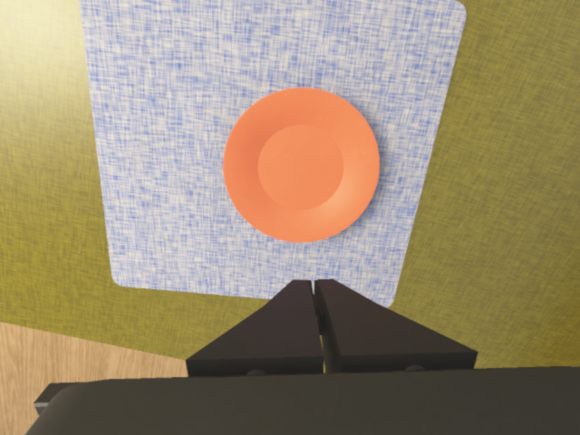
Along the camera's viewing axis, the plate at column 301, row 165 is 40 centimetres out.
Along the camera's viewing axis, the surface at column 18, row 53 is 36 centimetres out.
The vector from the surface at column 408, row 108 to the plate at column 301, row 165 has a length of 15 centimetres.
